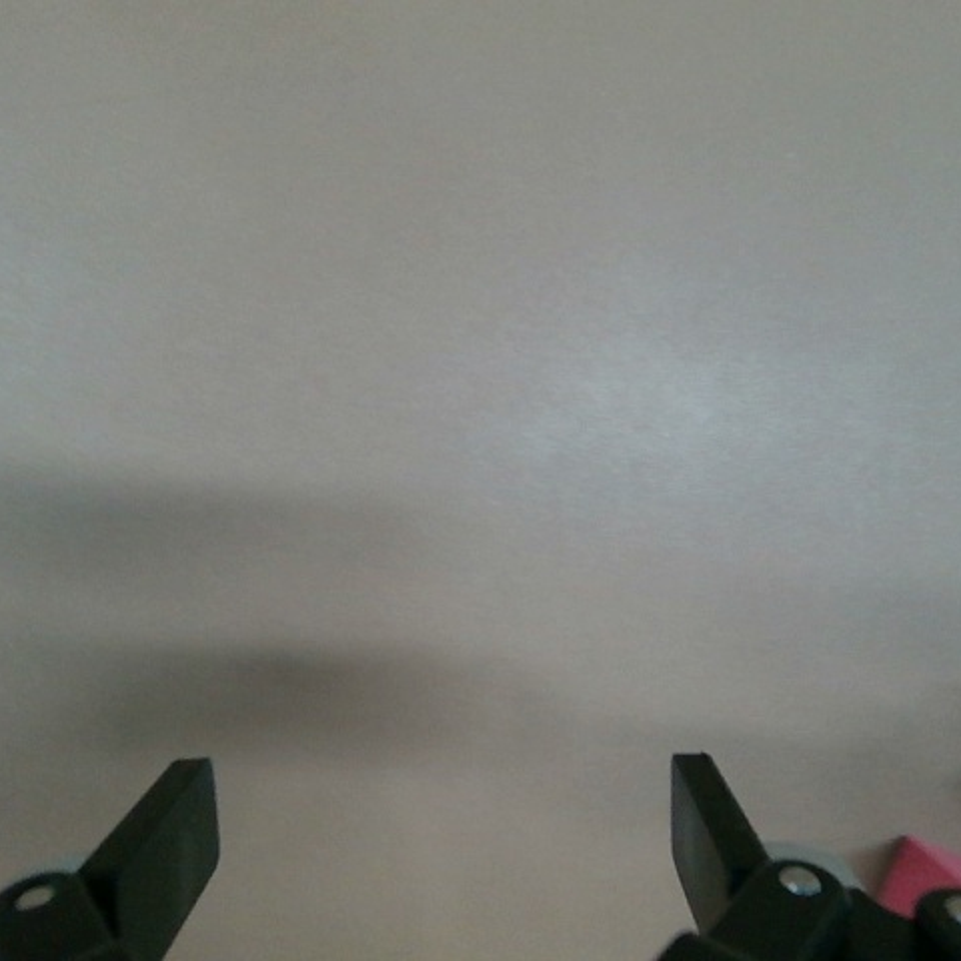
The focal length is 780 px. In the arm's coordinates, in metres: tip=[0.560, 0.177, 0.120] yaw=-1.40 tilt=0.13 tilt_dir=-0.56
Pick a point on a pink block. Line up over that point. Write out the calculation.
Pink block: pixel (921, 869)
Spot straight below the gripper: (436, 637)
Gap right in the picture ≈ 0.184 m
Gap up in the picture ≈ -0.096 m
Picture right, in the arm's axes = (cos(yaw), sin(yaw)) = (cos(-1.40), sin(-1.40)) = (0.170, -0.985)
Picture up, in the arm's axes = (-sin(yaw), cos(yaw)) = (0.985, 0.170)
Move = gap right × picture right + gap up × picture up = 0.184 × (0.170, -0.985) + (-0.096) × (0.985, 0.170) = (-0.063, -0.198) m
Target = tip + move = (0.560, 0.177) + (-0.063, -0.198) = (0.497, -0.021) m
Length of the move = √((-0.063)² + (-0.198)²) = 0.208 m
Lined up before moving (within 0.02 m)? 0.208 ≥ 0.02, so no
